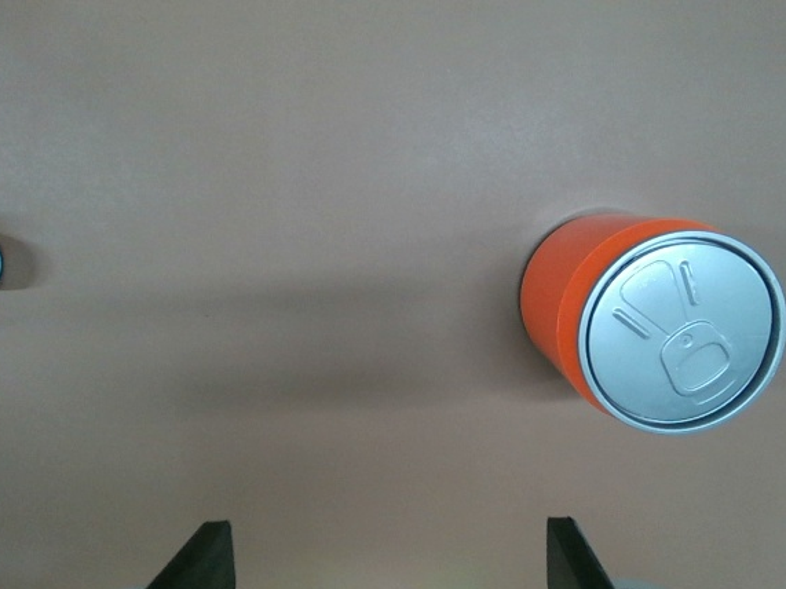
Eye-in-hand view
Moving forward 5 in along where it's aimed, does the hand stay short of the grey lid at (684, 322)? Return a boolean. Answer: true
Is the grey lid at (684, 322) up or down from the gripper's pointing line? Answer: up
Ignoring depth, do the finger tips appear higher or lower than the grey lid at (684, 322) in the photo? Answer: lower
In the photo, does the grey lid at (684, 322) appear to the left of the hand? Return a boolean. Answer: false
